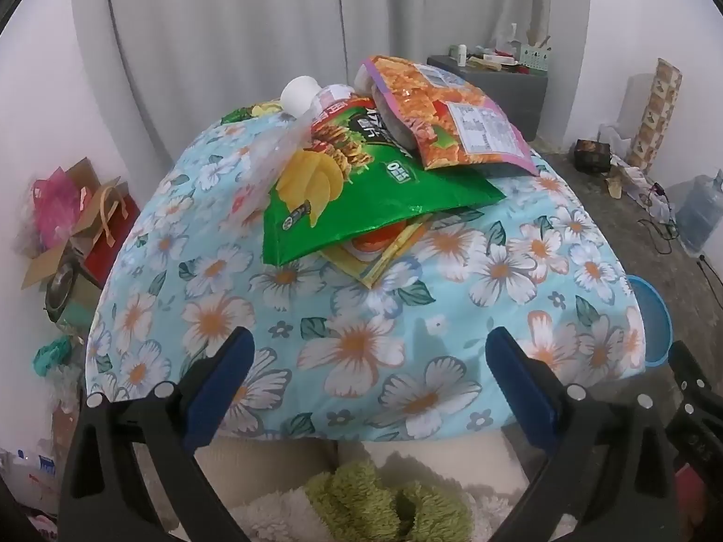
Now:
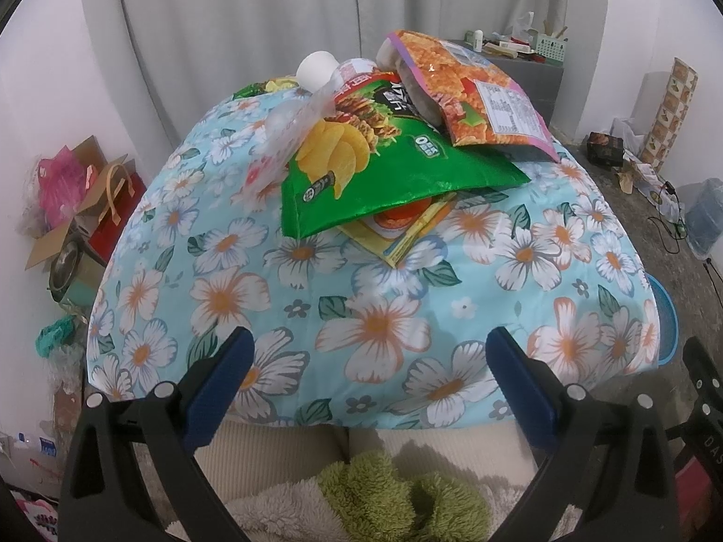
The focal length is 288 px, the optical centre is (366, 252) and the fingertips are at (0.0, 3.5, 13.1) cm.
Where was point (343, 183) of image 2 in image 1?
[318, 211]
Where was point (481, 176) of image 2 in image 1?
[453, 197]
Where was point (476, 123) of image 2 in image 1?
[447, 145]
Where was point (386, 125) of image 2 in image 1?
[359, 153]
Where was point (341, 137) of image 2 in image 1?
[317, 166]
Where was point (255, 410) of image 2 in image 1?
[244, 424]
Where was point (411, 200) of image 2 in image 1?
[383, 225]
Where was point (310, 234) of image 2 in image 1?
[290, 260]
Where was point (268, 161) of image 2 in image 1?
[251, 189]
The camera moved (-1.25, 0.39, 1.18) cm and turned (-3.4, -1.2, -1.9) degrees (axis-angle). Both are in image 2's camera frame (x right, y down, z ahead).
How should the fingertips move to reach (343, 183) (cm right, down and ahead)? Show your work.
In image 1: (318, 211)
Lens distortion: small
Corrected for the turn = (318, 211) rotated by (3.4, 1.2, 1.9) degrees = (325, 192)
Disparity in x = 325 − 343 = -18 px
Pixels from centre = 325 − 366 = -41 px
Depth = (focal length × move right − pixels from centre × move ahead) / disparity = (288 × (-1.25) − (-41) × 1.18) / (-18) = (-360 − (-48.38)) / (-18) = -311.62 / (-18) = 17.3 cm
Right of the camera ≈ -1.4 cm
Down from the camera ≈ -4.3 cm
From the fingertips = (right, down, depth) − fingertips = (-1.4, -4.3, 17.3) − (0.0, 3.5, 13.1) = (-1.4, -7.8, 4.2) cm
Between the fingers? no
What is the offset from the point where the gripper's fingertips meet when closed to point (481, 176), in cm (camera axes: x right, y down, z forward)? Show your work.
In image 1: (453, 197)
Lens distortion: too large to triangulate
Depth ≈ 19.5 cm
Right of the camera ≈ 8.5 cm
Down from the camera ≈ -5.7 cm
From the fingertips = (right, down, depth) − fingertips = (8.5, -5.7, 19.5) − (0.0, 3.5, 13.1) = (8.5, -9.2, 6.4) cm
Between the fingers? no
